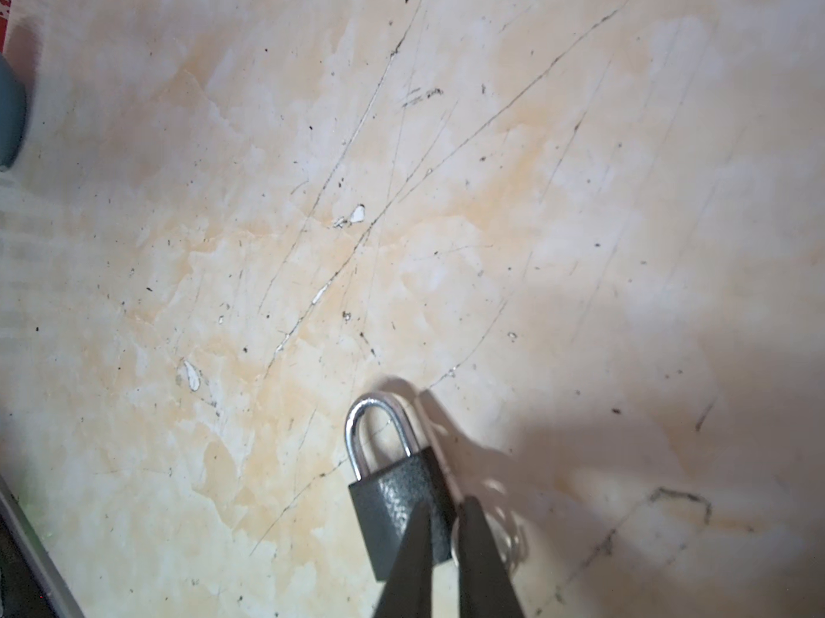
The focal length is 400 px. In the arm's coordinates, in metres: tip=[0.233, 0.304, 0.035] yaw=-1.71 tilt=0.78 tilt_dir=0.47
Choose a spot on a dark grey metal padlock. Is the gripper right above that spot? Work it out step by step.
Dark grey metal padlock: pixel (395, 501)
Going straight down, the gripper lands at: (478, 496)
Error right in the picture ≈ -0.021 m
Error up in the picture ≈ -0.001 m
Picture right, in the arm's axes = (cos(yaw), sin(yaw)) = (cos(-1.71), sin(-1.71)) = (-0.139, -0.990)
Picture up, in the arm's axes = (-sin(yaw), cos(yaw)) = (0.990, -0.139)
Move = error right · picture right + error up · picture up = -0.021 · (-0.139, -0.990) + (-0.001) · (0.990, -0.139) = (0.002, 0.021) m
Target = tip + move = (0.233, 0.304) + (0.002, 0.021) = (0.235, 0.325) m
Length of the move = √(0.002² + 0.021²) = 0.021 m
Lined up (within 0.02 m)? 0.021 ≥ 0.02, so no
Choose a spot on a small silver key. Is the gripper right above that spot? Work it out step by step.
Small silver key: pixel (513, 537)
Going straight down, the gripper lands at: (478, 496)
Error right in the picture ≈ 0.010 m
Error up in the picture ≈ -0.010 m
Picture right, in the arm's axes = (cos(yaw), sin(yaw)) = (cos(-1.71), sin(-1.71)) = (-0.139, -0.990)
Picture up, in the arm's axes = (-sin(yaw), cos(yaw)) = (0.990, -0.139)
Move = error right · picture right + error up · picture up = 0.010 · (-0.139, -0.990) + (-0.010) · (0.990, -0.139) = (-0.011, -0.009) m
Target = tip + move = (0.233, 0.304) + (-0.011, -0.009) = (0.222, 0.295) m
Length of the move = √((-0.011)² + (-0.009)²) = 0.014 m
Lined up (within 0.02 m)? 0.014 < 0.02, so yes
